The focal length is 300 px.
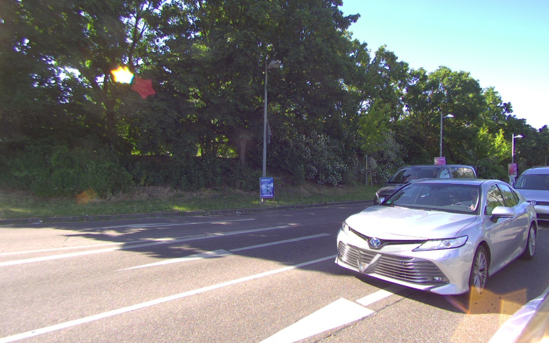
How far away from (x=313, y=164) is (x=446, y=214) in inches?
645

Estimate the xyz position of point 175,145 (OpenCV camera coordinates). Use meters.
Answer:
(-4.32, -1.09, 13.16)

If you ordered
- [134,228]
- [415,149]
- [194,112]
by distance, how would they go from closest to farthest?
[134,228], [194,112], [415,149]

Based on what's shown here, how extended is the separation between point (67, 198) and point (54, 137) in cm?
389

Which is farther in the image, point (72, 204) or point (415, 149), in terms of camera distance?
point (415, 149)

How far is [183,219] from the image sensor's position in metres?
9.81

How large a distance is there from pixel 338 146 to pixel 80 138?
16325mm

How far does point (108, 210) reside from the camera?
1006 cm

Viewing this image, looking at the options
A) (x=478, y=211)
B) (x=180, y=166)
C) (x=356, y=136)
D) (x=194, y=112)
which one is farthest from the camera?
(x=356, y=136)

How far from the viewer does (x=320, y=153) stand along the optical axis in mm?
20603

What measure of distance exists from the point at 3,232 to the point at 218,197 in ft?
26.1

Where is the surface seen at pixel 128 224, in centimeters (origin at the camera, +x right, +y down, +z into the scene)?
(-417, 147, 860)

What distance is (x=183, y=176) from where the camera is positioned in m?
14.2

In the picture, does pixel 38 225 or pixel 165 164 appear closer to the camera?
pixel 38 225

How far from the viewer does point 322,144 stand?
2136cm

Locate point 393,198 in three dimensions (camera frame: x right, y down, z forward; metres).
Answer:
(2.09, 0.45, 5.36)

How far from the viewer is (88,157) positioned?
43.1ft

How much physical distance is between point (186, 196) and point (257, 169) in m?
6.55

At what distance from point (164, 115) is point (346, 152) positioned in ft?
47.5

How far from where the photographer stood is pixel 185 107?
13.0 m

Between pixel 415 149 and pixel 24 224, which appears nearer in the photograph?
pixel 24 224

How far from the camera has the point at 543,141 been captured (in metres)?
47.0

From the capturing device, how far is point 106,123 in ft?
50.7
